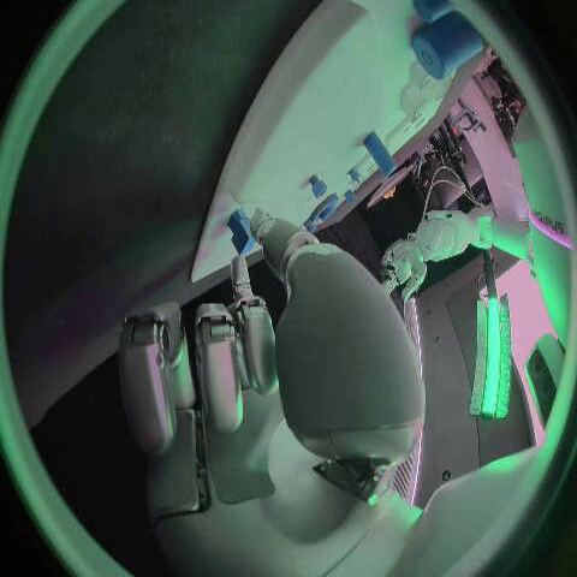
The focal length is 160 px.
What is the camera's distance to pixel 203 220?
0.367 feet

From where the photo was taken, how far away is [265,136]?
2.63 inches

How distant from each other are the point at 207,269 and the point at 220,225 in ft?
0.22

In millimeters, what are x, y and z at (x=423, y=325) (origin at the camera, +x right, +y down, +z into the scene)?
(2052, 440, 1835)

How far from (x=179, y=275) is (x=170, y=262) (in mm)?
31

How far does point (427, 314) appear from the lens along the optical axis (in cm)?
192.1

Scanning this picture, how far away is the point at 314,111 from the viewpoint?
6.4cm

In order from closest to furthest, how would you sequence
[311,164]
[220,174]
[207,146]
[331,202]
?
[207,146] < [220,174] < [311,164] < [331,202]

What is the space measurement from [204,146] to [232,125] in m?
0.02

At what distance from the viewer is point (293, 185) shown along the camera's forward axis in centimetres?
12.4

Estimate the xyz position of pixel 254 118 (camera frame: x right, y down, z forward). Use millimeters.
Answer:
(-15, -68, 63)

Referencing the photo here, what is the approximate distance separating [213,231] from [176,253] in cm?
3.5

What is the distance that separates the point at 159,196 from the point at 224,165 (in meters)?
0.04

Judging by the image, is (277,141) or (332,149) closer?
(277,141)

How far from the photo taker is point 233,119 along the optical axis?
62mm

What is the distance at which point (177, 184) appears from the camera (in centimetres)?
7.0

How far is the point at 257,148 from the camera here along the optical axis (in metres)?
0.07

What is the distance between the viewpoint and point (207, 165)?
75 mm

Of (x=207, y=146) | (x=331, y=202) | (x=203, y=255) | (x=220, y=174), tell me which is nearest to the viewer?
(x=207, y=146)

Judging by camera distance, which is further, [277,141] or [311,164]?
[311,164]

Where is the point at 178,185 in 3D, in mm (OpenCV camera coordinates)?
(-58, -45, 71)

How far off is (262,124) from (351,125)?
7.4 cm

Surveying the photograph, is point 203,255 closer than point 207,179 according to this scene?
No
